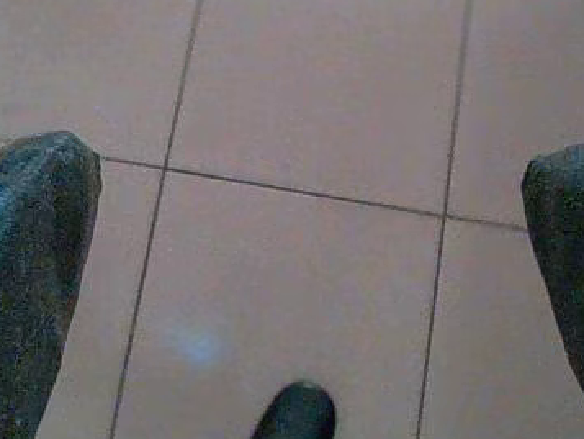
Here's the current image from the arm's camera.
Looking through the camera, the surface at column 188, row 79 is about 71.2cm away.
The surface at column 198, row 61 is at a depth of 71.6cm.
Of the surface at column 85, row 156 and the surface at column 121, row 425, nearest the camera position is the surface at column 85, row 156.
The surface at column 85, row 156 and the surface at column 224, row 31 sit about 65.6cm from each other.
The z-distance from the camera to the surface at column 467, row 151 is 71.8cm.
